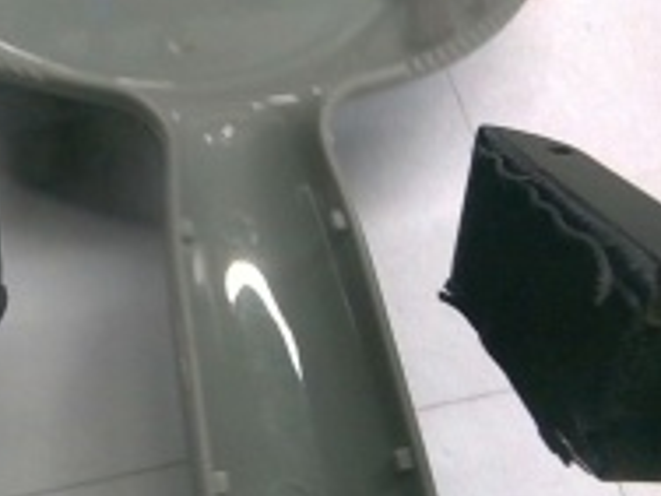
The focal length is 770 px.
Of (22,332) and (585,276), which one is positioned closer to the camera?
(585,276)

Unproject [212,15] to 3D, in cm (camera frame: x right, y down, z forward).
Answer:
(-2.6, -5.0, 16.4)

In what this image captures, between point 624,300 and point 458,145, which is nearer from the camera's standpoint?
point 624,300

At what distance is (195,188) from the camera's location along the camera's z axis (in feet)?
0.31

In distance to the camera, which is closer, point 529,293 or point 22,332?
point 529,293

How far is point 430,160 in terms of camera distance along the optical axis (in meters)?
0.17

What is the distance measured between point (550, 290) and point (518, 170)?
1.6 centimetres

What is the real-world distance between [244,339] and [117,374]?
0.05m

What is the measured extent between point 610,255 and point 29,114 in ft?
0.34

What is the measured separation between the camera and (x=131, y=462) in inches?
4.72

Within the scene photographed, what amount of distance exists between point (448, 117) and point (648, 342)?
98 millimetres

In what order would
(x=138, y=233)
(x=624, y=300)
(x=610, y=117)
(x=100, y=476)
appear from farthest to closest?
1. (x=610, y=117)
2. (x=138, y=233)
3. (x=100, y=476)
4. (x=624, y=300)

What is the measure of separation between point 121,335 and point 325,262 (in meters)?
0.05

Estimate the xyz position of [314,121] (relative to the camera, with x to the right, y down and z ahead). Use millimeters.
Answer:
(-3, -17, 106)

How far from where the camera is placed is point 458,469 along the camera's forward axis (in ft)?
0.46

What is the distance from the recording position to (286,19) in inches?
6.72

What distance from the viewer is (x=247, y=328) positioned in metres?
0.09

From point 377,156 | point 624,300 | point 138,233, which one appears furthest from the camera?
point 377,156

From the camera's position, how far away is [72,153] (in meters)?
0.14

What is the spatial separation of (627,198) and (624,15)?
0.413 feet

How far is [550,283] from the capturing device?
0.09m

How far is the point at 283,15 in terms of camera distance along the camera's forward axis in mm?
171

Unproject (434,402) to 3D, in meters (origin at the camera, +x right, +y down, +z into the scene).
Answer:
(0.018, 0.028, 0.143)
